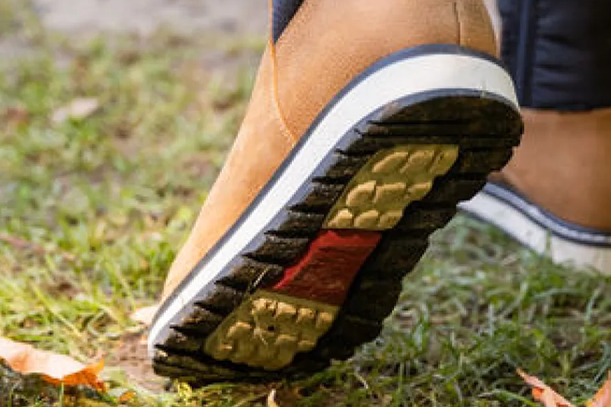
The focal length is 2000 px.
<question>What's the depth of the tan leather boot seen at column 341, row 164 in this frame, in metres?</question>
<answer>0.936 metres</answer>
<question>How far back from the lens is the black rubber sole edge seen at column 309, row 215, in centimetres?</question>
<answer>95.5 centimetres</answer>
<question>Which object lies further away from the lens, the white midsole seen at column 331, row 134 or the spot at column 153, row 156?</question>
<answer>the spot at column 153, row 156</answer>
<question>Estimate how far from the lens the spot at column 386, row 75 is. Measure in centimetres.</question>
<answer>92.7 centimetres</answer>
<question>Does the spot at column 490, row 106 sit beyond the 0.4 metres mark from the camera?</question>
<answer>yep</answer>
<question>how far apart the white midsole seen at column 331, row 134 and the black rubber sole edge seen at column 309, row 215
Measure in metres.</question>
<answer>0.041 metres</answer>
